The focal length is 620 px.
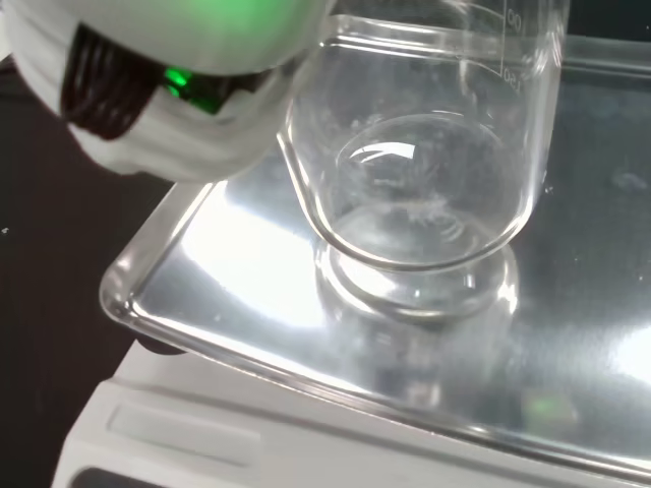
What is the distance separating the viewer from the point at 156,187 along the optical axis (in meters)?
0.293

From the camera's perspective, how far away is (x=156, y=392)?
0.539 feet

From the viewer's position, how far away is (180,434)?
0.155m

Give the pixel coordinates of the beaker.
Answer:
(428, 153)

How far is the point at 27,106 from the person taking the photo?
13.48 inches

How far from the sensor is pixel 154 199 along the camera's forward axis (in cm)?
28.7
